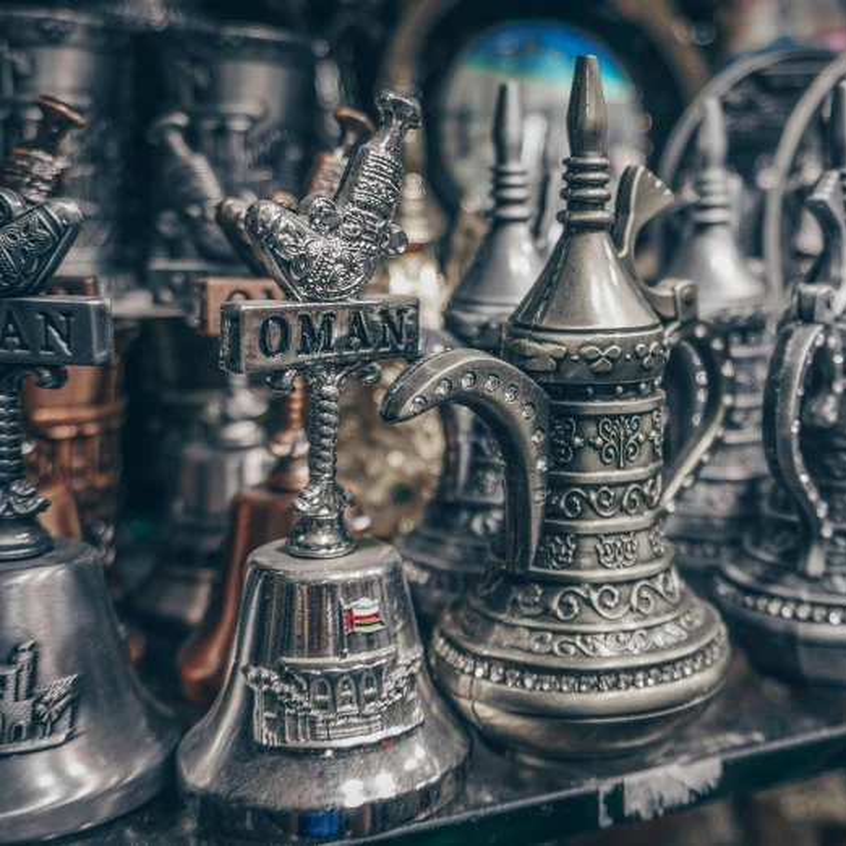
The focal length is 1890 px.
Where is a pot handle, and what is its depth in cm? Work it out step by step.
Pixel: (788, 412)
Opposite edges: (801, 571), (804, 286)
Apparent size = sqrt((804 - 801)**2 + (571 - 286)**2) = 285 px
True size ~ 5.2 cm
Distance from the camera = focal length * true size / apparent size = 1890 * 5.2 / 285 = 34.5 cm
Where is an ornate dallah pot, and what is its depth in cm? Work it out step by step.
Pixel: (581, 490)
Opposite edges: (576, 752), (590, 57)
Apparent size = sqrt((590 - 576)**2 + (752 - 57)**2) = 695 px
True size ~ 12.0 cm
Distance from the camera = focal length * true size / apparent size = 1890 * 12.0 / 695 = 32.6 cm
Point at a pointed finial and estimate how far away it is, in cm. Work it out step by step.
Pixel: (585, 151)
Opposite edges: (585, 227), (587, 55)
Apparent size = sqrt((587 - 585)**2 + (227 - 55)**2) = 172 px
True size ~ 2.9 cm
Distance from the camera = focal length * true size / apparent size = 1890 * 2.9 / 172 = 31.9 cm
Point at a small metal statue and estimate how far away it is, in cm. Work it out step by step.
Pixel: (326, 585)
Opposite edges: (320, 832), (384, 93)
Apparent size = sqrt((384 - 320)**2 + (832 - 93)**2) = 742 px
True size ~ 12.1 cm
Distance from the camera = focal length * true size / apparent size = 1890 * 12.1 / 742 = 30.8 cm
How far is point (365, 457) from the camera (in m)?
0.402
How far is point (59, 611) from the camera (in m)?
0.311
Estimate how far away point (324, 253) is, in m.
0.303
